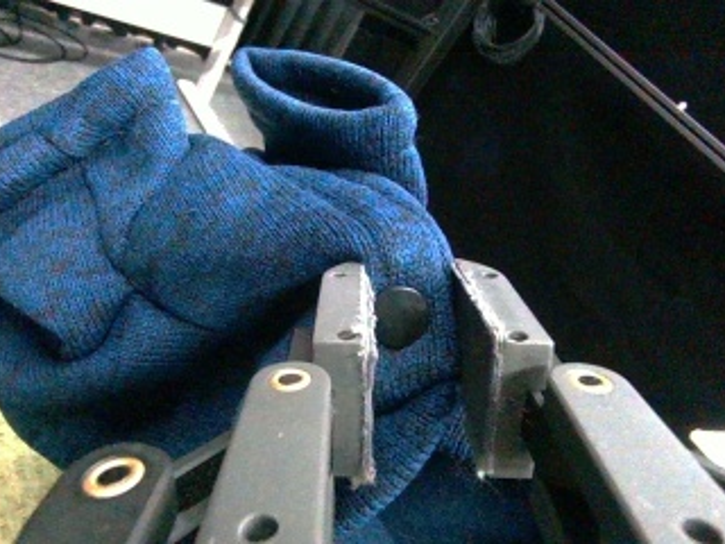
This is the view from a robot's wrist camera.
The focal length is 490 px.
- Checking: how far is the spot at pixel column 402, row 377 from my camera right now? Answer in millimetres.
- Maybe 107 millimetres.
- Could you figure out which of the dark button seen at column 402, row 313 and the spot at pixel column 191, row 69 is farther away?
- The spot at pixel column 191, row 69 is further away.
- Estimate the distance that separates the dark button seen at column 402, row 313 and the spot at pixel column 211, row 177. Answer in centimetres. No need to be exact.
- It's about 6 centimetres.
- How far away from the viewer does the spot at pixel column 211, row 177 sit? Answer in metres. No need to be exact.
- Approximately 0.13 metres.
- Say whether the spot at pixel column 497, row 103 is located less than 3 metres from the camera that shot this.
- yes
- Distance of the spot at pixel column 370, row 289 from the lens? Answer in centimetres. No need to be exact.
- It's roughly 11 centimetres from the lens.
